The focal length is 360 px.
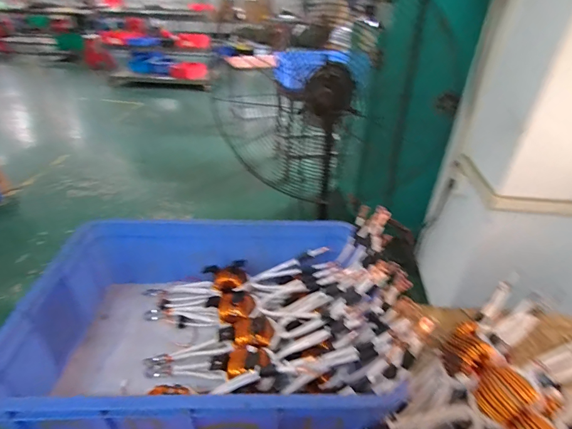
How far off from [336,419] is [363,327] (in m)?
0.147

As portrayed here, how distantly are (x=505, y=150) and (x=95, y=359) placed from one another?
132.6cm

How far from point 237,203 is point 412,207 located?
1.138m

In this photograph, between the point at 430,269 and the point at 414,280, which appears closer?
the point at 430,269

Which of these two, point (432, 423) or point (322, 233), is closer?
point (432, 423)

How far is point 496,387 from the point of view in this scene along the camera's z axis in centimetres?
54.1

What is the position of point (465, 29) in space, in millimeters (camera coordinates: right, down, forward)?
(781, -808, 1550)

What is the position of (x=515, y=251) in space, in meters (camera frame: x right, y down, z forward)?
(0.800, 0.130, 1.237)

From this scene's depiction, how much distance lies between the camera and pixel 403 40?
178.4 cm

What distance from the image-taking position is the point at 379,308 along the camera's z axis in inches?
22.12

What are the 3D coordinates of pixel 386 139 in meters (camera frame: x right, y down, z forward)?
(0.559, -0.419, 1.985)

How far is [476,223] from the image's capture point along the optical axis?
1333 millimetres

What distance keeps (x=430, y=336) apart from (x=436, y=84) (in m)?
1.399

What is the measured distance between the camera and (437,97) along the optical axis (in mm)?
1778

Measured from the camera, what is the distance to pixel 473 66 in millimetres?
1495

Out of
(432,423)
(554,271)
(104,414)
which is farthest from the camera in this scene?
(554,271)

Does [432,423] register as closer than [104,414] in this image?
No

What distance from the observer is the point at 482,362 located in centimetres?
57.7

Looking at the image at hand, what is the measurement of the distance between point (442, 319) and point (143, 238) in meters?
0.710

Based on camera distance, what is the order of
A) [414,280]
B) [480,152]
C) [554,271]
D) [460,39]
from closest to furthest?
[554,271] → [480,152] → [460,39] → [414,280]

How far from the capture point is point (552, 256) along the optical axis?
3.825ft

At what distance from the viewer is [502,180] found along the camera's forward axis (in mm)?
1192

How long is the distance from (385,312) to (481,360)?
182mm
